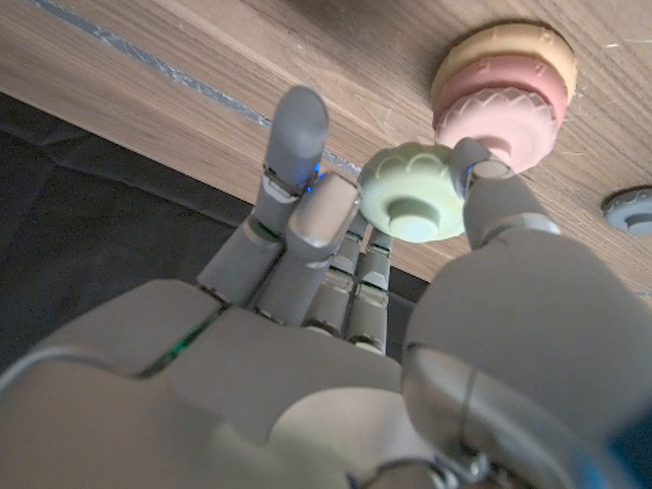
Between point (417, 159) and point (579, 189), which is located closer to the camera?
point (417, 159)

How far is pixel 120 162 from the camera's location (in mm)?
505

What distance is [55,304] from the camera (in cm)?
43.9

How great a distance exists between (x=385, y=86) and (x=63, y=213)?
0.484 meters

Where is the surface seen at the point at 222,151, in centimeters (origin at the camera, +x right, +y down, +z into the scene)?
(-13.9, -11.6, 42.6)

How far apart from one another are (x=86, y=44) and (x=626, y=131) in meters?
0.476

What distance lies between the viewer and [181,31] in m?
0.264

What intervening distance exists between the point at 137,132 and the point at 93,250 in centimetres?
17.3

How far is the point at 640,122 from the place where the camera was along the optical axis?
0.674 feet

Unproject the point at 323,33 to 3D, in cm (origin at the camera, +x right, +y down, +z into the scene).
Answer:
(-0.1, -14.0, 22.4)

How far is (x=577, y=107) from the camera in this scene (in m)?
0.210

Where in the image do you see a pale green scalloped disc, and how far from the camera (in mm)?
[412, 197], 128 mm

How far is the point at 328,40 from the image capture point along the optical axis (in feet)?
0.746

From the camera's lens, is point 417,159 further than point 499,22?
No

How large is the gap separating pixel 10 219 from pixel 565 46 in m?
0.633

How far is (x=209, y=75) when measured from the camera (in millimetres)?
300

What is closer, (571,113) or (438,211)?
(438,211)

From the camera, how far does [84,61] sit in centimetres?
34.0
